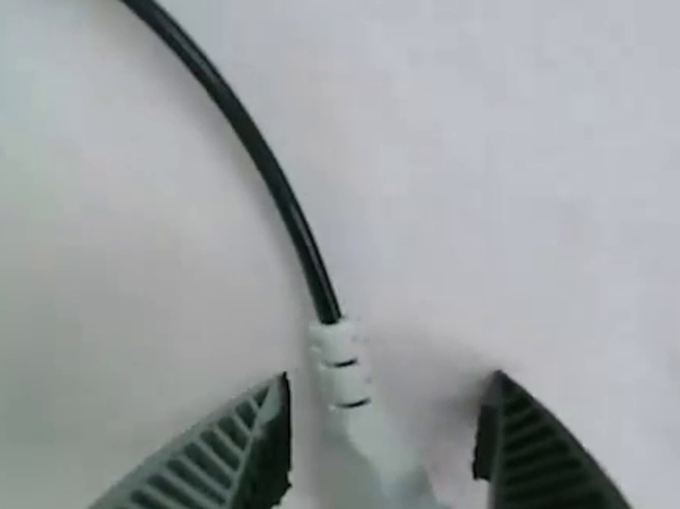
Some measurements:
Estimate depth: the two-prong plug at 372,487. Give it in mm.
approximately 118 millimetres
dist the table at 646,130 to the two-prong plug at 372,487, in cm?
approximately 7.2 centimetres
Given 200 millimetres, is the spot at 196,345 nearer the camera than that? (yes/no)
yes
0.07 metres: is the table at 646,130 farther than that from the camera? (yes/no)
yes
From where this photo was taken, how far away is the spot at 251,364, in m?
approximately 0.117 metres
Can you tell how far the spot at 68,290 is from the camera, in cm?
approximately 11.4 centimetres
